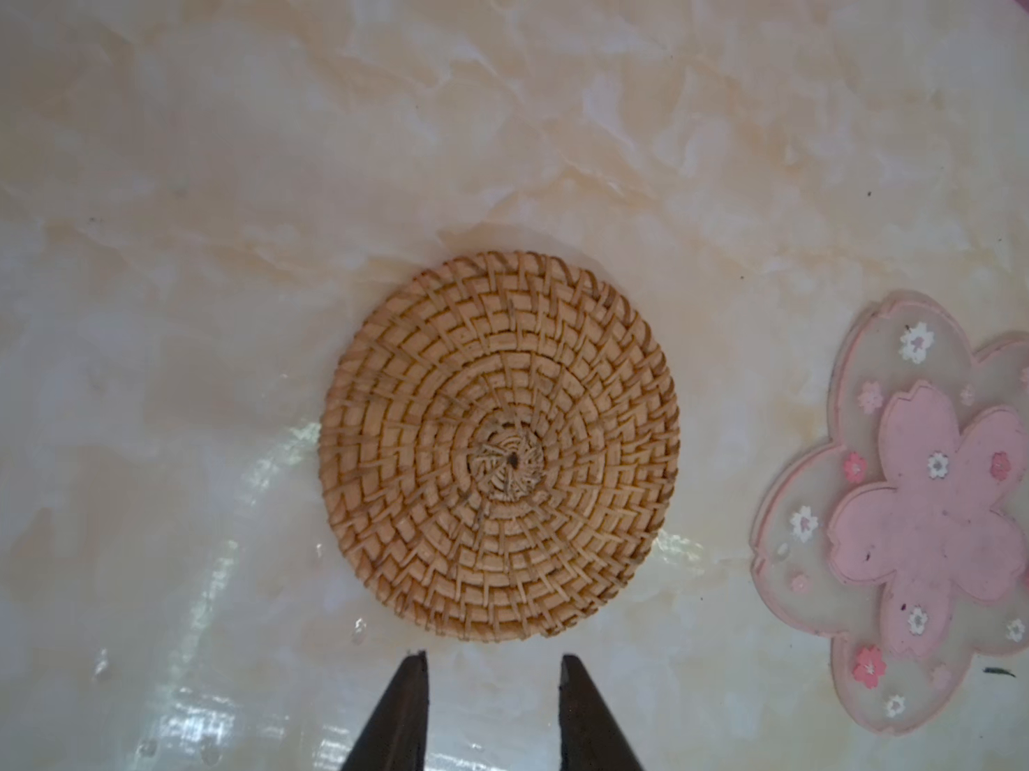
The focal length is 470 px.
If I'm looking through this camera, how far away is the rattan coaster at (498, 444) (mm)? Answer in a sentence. The depth of the rattan coaster at (498, 444) is 137 millimeters.
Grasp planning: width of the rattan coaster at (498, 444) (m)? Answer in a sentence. Width-wise, the rattan coaster at (498, 444) comes in at 0.107 meters.
